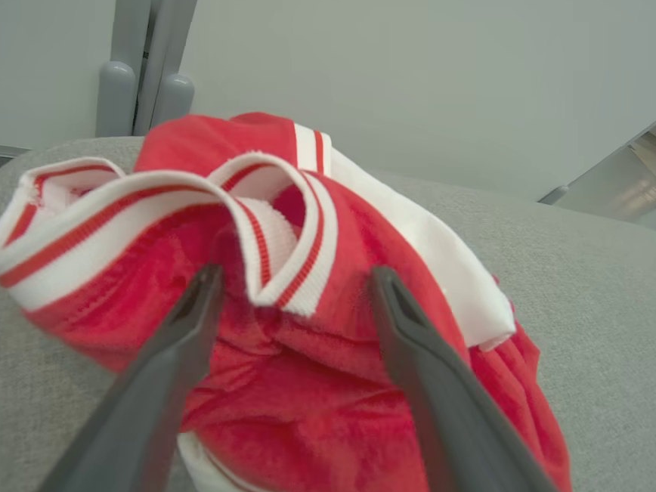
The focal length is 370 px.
Between the seat located at (630,337) and the spot at pixel (392,290), the one that comes first in depth is the spot at pixel (392,290).
Seen from the camera, the spot at pixel (525,37) lies at a depth of 55.6 cm.
The photo places the spot at pixel (14,324) at a depth of 13.8 cm.
From where the picture was taken, the spot at pixel (177,52) is about 42.5 cm away.
In this image, the depth of the spot at pixel (580,419) is roughly 22.1 cm.
A string stretched from the spot at pixel (580,419) to the seat located at (630,337) would measure 14.6 cm.
